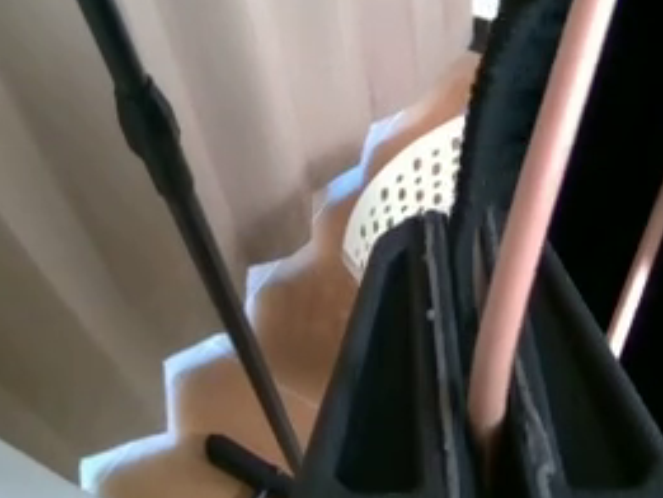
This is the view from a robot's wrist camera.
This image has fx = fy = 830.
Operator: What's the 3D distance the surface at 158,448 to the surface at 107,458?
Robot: 9.4 cm
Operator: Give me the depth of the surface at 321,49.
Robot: 116.2 cm
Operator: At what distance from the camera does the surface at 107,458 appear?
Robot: 119.5 cm
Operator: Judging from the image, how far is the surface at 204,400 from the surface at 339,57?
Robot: 56.9 cm
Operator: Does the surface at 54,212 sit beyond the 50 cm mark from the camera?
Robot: Yep
